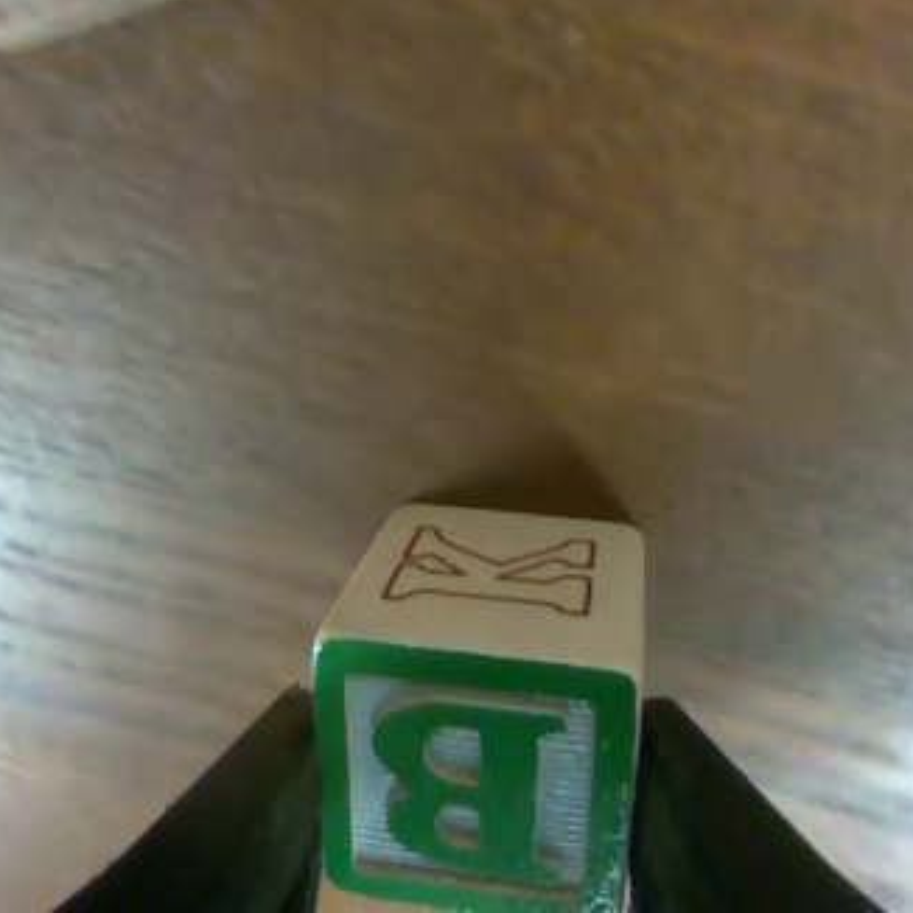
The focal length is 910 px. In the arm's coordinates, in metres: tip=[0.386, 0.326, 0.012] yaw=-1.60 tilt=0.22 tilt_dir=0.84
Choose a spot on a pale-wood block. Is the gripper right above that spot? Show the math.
Pale-wood block: at (480, 743)
Going straight down, the gripper lands at: (469, 739)
Gap right in the picture ≈ 0.003 m
Gap up in the picture ≈ 0.009 m
Picture right, in the arm's axes = (cos(yaw), sin(yaw)) = (cos(-1.60), sin(-1.60)) = (-0.029, -1.000)
Picture up, in the arm's axes = (-sin(yaw), cos(yaw)) = (1.000, -0.029)
Move = gap right * picture right + gap up * picture up = 0.003 * (-0.029, -1.000) + 0.009 * (1.000, -0.029) = (0.009, -0.003) m
Goal = tip + move = (0.386, 0.326) + (0.009, -0.003) = (0.395, 0.323) m
Distance to move = sqrt(0.009^2 + (-0.003)^2) = 0.009 m
Lined up (within 0.02 m)? 0.009 < 0.02, so yes
